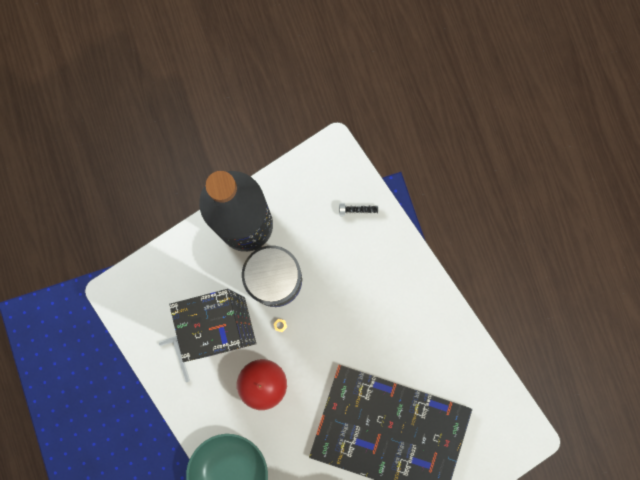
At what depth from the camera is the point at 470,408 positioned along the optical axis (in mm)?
1083

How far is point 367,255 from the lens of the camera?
3.671 ft

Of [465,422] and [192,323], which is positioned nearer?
[192,323]

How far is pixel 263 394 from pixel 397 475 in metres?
0.21

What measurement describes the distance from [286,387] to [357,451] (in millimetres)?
129

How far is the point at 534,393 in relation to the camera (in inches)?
76.53

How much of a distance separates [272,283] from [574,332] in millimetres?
1183

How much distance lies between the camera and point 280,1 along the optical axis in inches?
80.76

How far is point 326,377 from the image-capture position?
3.608ft

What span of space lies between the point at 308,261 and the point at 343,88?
3.279ft

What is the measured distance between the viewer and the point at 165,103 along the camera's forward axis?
2020 mm

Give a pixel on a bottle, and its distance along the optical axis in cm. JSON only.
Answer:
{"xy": [236, 210], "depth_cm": 89.1}

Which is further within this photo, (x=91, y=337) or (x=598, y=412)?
(x=598, y=412)

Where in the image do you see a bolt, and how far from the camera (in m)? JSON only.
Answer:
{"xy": [357, 209], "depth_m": 1.113}

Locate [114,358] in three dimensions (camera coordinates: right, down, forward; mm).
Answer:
(-280, 161, 1104)

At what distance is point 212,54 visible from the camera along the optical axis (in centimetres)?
203.5

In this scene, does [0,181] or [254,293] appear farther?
[0,181]

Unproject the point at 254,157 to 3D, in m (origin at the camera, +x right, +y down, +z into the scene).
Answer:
(-0.162, -0.204, 2.005)

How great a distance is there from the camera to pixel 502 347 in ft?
6.42
